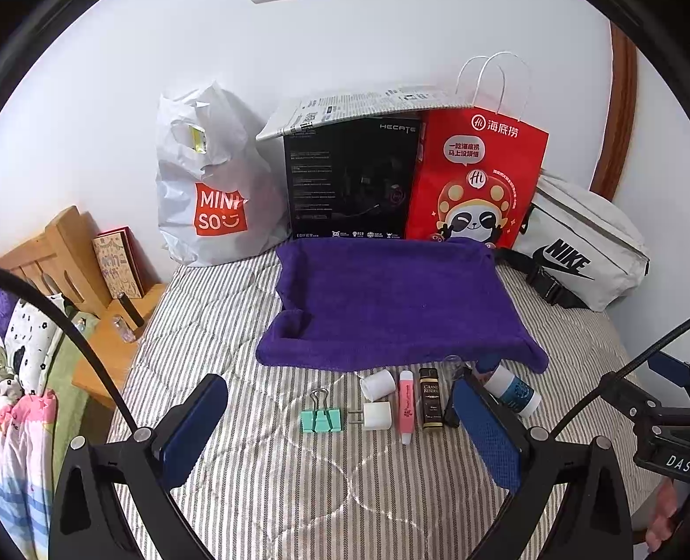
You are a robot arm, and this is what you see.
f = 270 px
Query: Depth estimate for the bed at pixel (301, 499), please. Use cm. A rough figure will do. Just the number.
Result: 20
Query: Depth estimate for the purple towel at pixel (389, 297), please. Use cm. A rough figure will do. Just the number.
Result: 40
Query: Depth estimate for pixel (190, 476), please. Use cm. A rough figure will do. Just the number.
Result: 20
